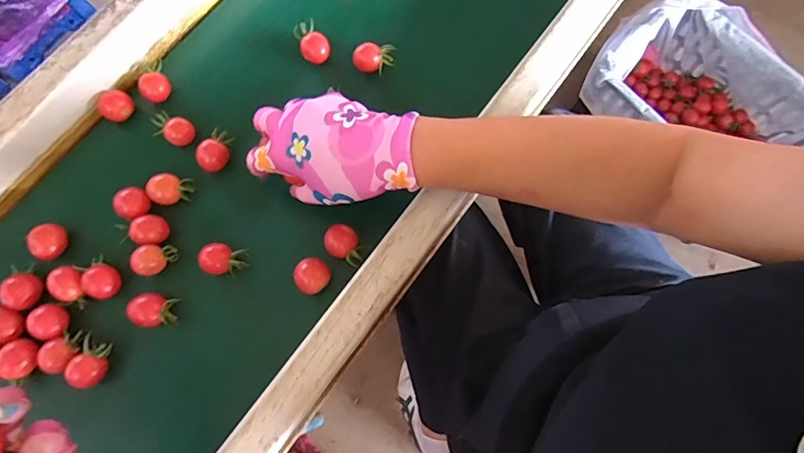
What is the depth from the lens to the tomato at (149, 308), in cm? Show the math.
Edges: (126, 316), (177, 316)
Actual size across the view ≈ 4.4 cm
Apparent size = 177 − 126 = 51 px
Focal length ≈ 470 px
Distance = focal length × actual size / apparent size = 470 × 4.4 / 51 = 40.5 cm
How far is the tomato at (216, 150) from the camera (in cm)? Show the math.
Edges: (200, 167), (231, 137)
Actual size across the view ≈ 4.0 cm
Apparent size = √((231 − 200)² + (167 − 137)²) = 43 px
Distance = focal length × actual size / apparent size = 470 × 4.0 / 43 = 43.7 cm
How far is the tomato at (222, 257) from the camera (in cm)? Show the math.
Edges: (197, 262), (245, 262)
Actual size across the view ≈ 4.3 cm
Apparent size = 245 − 197 = 48 px
Distance = focal length × actual size / apparent size = 470 × 4.3 / 48 = 42.1 cm
